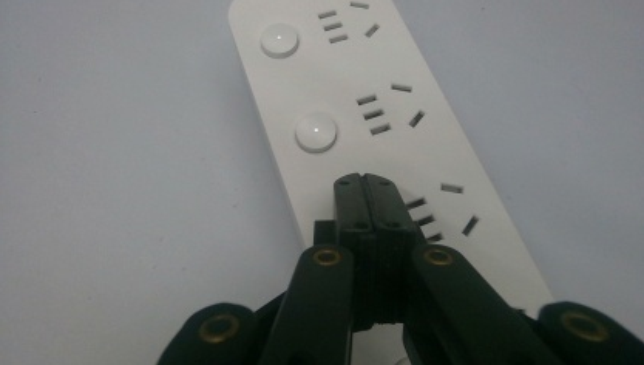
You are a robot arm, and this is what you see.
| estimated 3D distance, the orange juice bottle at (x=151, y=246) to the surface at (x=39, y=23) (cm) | no orange juice bottle visible |
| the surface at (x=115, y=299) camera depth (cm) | 13.0 |
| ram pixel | not in frame |
